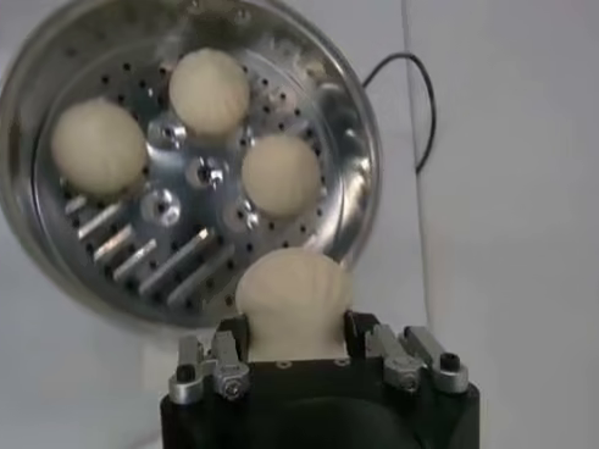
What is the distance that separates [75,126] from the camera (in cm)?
31.0

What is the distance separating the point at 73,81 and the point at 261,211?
0.203 metres

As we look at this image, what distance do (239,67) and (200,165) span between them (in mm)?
99

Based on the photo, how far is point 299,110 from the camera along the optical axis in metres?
0.423

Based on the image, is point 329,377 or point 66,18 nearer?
point 329,377

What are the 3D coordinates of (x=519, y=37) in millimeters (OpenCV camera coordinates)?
(396, -338, 750)

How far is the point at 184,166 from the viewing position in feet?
1.223

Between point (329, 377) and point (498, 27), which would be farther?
point (498, 27)

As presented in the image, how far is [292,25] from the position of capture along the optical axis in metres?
0.363

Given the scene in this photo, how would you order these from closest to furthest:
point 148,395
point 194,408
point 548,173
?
1. point 194,408
2. point 148,395
3. point 548,173

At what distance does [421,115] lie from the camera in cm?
63.9

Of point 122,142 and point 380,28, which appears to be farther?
point 380,28

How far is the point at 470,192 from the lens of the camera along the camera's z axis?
0.645 metres

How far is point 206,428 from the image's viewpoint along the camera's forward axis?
0.416 ft

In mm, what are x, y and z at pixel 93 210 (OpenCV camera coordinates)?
(-177, -12, 334)

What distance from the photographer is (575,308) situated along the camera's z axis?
0.667 metres

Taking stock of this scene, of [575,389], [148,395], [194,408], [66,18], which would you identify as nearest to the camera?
[194,408]

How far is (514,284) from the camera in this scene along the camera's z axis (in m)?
0.640

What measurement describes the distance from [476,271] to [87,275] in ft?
1.749

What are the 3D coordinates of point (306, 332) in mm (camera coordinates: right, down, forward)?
(4, 58, 216)

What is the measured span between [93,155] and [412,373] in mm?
283

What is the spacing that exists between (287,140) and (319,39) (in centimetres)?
9.4

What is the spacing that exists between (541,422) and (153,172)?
0.639 meters
